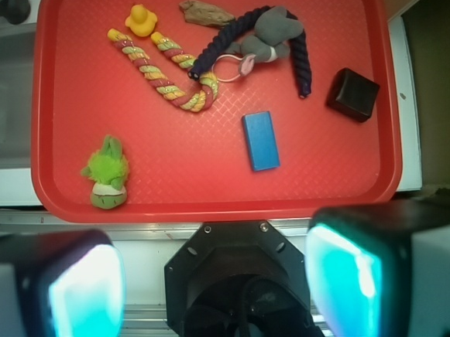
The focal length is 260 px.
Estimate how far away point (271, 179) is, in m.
0.288
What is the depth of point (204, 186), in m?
0.286
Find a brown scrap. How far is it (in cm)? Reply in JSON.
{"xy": [205, 12], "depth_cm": 28.5}
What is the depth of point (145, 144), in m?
0.286
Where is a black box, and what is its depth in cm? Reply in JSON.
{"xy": [352, 95], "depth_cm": 27.8}
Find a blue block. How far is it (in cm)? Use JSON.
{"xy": [261, 141], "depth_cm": 28.0}
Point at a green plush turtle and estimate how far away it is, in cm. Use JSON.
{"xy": [108, 173], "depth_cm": 26.5}
